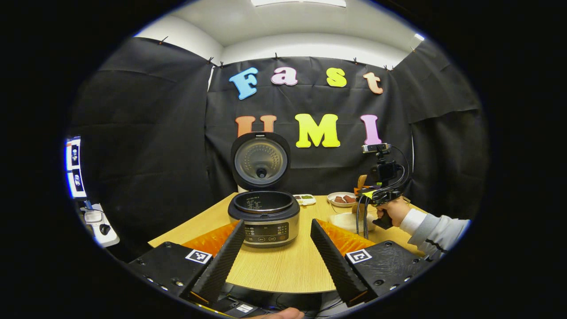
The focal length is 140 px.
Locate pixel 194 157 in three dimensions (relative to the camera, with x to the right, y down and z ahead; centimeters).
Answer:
(-63.9, -2.6, 88.5)

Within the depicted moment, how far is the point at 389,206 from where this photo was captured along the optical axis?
0.280m

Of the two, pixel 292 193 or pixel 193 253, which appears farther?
pixel 292 193

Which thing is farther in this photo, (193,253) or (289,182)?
(289,182)

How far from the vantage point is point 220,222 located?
1.633 ft

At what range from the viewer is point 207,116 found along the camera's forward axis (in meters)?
0.973

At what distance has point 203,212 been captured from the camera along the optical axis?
0.567 m

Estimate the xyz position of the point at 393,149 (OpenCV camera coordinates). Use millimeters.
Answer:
(906, -94, 887)

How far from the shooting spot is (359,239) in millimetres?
92

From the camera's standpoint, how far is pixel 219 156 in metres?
0.985

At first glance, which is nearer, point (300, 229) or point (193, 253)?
point (193, 253)

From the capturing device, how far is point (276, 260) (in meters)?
0.286

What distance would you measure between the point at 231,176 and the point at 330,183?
740mm

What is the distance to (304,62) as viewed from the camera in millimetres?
983

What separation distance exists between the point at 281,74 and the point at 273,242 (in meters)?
1.259

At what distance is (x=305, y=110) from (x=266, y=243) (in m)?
0.971

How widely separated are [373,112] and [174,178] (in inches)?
63.06
